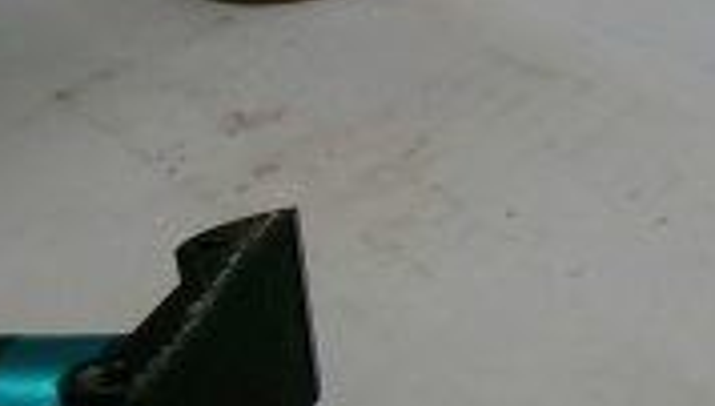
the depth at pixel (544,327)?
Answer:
219 mm.
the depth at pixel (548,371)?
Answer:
208 mm.
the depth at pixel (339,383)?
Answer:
218 mm.
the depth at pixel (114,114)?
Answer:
334 mm.
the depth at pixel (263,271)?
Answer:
106 mm.
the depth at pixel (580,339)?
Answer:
213 mm.
